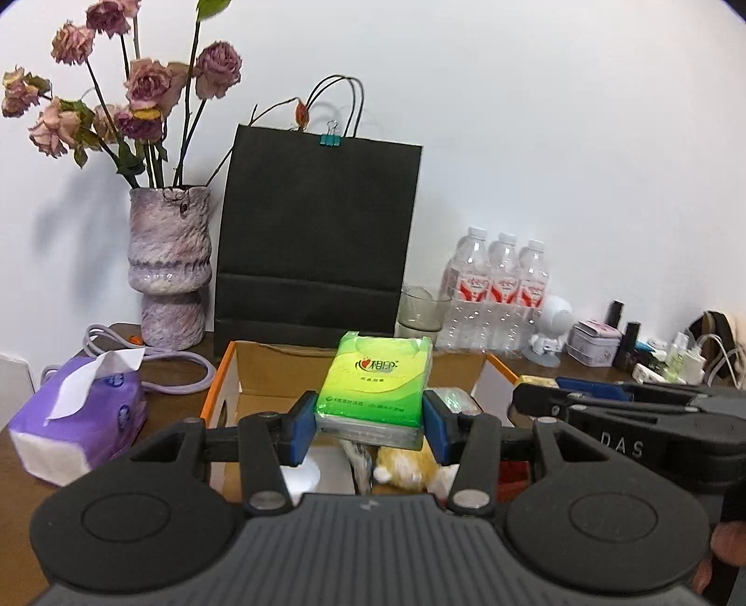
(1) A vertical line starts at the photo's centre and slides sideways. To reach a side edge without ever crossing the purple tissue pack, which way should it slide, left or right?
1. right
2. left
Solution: 1
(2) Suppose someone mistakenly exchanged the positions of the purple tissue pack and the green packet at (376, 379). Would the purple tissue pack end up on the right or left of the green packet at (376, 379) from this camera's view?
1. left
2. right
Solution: 2
